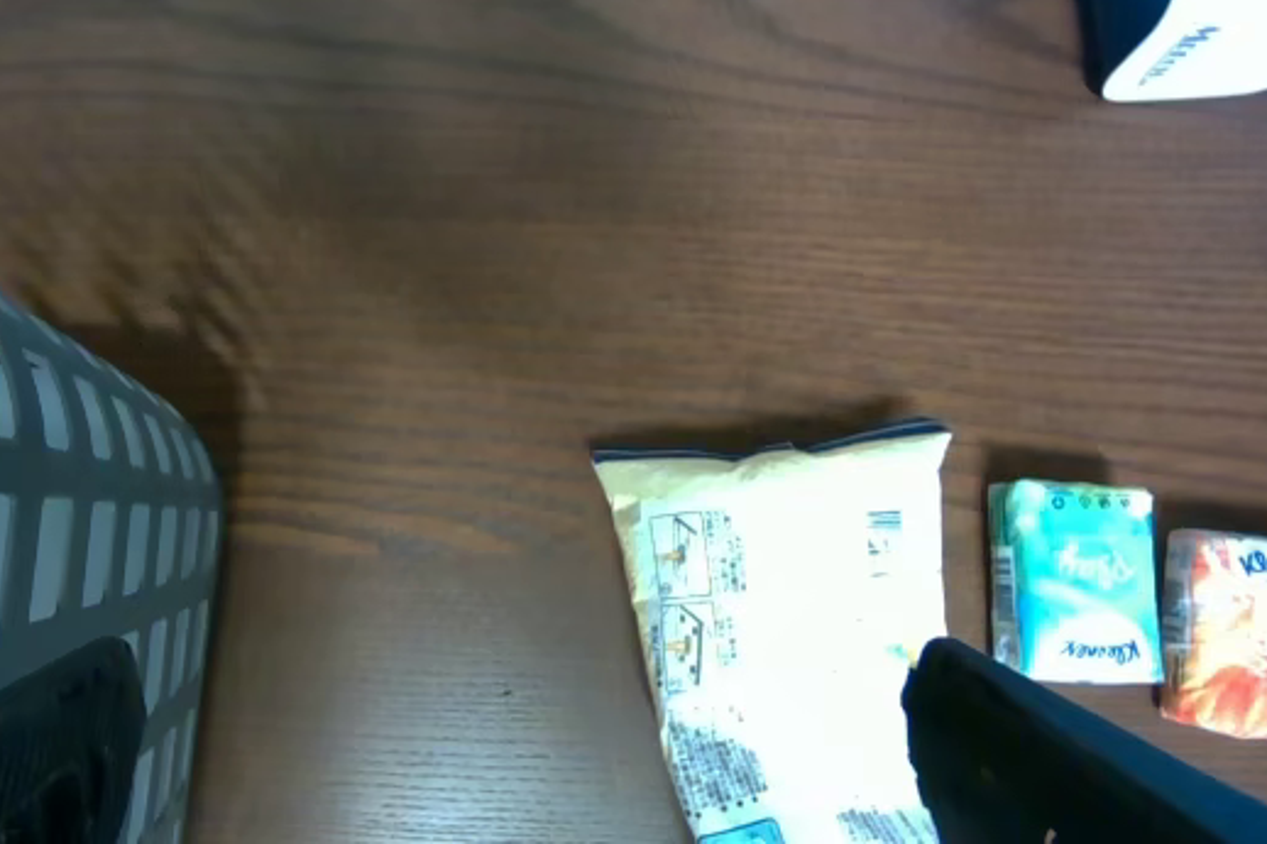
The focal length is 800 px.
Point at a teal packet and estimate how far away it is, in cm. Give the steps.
Position in the image: (1074, 600)
Endpoints: (1072, 486), (1077, 682)
Size in pixels = sqrt((1077 - 1072)**2 + (682 - 486)**2) = 196 px
Real size ~ 7.2 cm
Depth = focal length * real size / size in pixels = 800 * 7.2 / 196 = 29.4 cm
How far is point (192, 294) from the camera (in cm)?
33.7
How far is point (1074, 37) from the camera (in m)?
0.357
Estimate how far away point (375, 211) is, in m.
0.343
